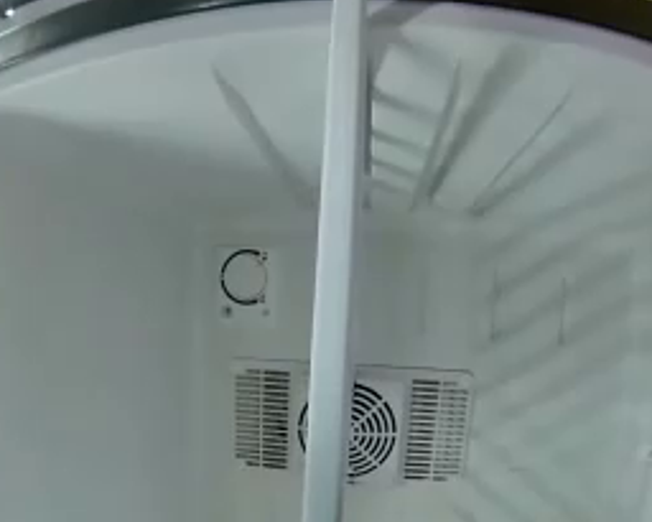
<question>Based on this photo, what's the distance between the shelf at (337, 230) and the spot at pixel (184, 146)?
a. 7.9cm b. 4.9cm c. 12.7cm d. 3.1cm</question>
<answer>c</answer>
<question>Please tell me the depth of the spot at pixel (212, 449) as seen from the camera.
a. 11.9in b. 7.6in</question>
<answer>a</answer>
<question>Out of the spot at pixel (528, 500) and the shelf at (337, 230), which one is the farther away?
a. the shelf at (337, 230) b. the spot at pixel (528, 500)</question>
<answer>b</answer>
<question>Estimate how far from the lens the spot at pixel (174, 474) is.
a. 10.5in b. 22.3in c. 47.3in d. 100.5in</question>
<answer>a</answer>
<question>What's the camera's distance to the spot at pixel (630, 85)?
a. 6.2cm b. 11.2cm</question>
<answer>b</answer>
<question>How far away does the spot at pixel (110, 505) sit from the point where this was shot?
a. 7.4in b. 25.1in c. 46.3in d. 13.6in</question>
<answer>a</answer>
